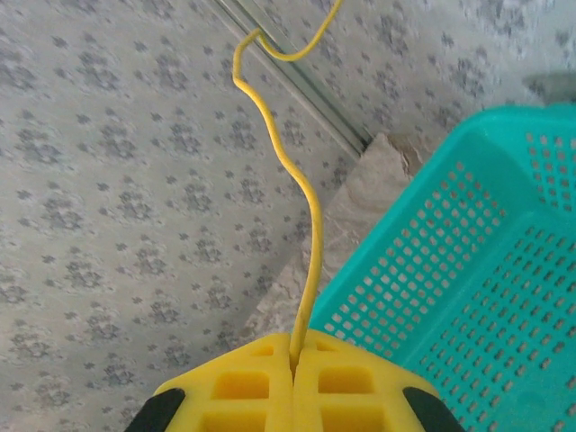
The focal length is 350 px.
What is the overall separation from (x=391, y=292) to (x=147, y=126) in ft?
1.217

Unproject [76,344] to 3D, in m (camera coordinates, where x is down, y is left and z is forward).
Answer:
(0.181, 0.301, 0.494)

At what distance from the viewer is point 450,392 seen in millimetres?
287

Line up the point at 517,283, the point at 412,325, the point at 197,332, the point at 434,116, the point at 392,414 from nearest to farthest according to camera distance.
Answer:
the point at 392,414, the point at 517,283, the point at 412,325, the point at 434,116, the point at 197,332

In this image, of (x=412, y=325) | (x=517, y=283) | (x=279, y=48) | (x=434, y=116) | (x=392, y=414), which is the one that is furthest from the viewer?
(x=279, y=48)

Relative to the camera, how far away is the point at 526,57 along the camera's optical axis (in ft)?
0.926

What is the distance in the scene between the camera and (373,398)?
60 mm

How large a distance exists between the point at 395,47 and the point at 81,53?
14.28 inches

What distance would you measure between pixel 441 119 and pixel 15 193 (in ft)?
1.719

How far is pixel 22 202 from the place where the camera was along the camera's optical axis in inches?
16.70

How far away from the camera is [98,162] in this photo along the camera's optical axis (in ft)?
1.479

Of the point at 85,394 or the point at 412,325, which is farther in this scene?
the point at 85,394

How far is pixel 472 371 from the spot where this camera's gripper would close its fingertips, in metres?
0.260

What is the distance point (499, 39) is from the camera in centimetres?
28.2

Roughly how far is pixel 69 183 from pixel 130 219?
0.087 metres

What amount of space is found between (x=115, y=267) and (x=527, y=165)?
19.69 inches

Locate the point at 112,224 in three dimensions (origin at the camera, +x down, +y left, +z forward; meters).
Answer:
(0.011, 0.240, 0.477)

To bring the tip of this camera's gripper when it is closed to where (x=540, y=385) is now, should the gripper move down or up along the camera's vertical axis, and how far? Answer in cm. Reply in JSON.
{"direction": "down", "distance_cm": 8.6}

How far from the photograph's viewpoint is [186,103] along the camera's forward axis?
482 mm

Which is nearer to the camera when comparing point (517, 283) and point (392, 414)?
point (392, 414)

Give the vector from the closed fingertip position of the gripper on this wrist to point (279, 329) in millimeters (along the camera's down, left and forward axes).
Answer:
(120, 14, 387)

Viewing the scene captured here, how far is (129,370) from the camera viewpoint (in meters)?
0.539

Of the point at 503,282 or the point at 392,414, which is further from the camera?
the point at 503,282

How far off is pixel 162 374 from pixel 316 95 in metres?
0.510

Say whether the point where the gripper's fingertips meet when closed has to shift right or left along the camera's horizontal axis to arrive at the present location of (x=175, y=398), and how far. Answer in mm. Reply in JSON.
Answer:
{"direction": "left", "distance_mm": 21}

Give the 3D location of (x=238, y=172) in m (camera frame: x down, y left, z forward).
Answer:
(-0.068, 0.079, 0.541)

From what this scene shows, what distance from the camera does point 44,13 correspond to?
15.37 inches
